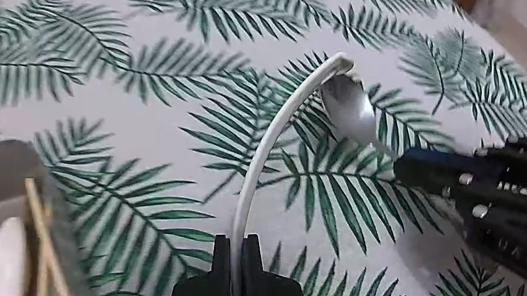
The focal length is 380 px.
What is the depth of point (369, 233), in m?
0.23
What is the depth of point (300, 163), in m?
0.26
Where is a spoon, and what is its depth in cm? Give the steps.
Position in the image: (346, 101)
Edge pixels: (336, 132), (374, 113)
Apparent size = √((374 - 336)² + (132 - 113)²) = 42 px
Actual size ≈ 2.7 cm
Depth = focal length · actual size / apparent size = 380 · 2.7 / 42 = 24.4 cm
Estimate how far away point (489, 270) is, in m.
0.22
